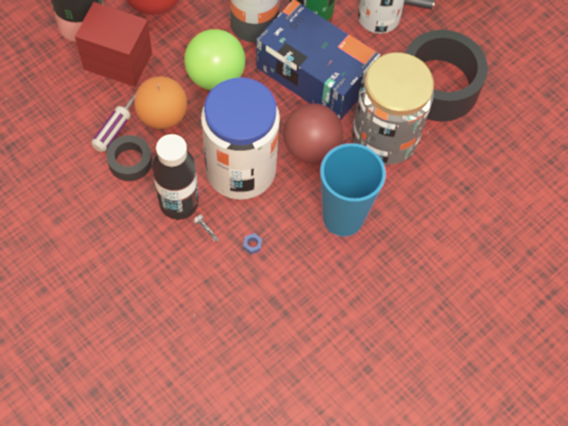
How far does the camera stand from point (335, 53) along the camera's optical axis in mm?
1142

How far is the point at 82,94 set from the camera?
1.177 m

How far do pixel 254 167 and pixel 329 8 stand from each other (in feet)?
0.851

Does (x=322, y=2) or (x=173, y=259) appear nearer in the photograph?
(x=173, y=259)

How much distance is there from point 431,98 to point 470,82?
14.5cm

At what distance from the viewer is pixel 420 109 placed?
3.458 ft

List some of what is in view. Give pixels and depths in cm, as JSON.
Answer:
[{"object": "jar", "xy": [393, 106], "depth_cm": 104.1}, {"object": "box", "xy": [313, 59], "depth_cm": 113.7}]

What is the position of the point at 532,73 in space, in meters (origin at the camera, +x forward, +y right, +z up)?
(1.214, 0.307, 0.173)

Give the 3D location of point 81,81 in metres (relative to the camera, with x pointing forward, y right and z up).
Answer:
(1.185, -0.245, 0.159)

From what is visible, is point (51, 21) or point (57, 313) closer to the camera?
point (57, 313)

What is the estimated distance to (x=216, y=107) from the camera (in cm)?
101.4

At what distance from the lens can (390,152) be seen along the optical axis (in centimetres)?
111.8

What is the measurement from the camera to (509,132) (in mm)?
1177

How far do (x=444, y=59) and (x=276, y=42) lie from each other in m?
0.218

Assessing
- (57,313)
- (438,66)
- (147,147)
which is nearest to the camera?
(57,313)

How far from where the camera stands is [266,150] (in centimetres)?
103.8

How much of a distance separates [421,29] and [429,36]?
0.216 ft

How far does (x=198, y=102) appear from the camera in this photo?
117.8 cm
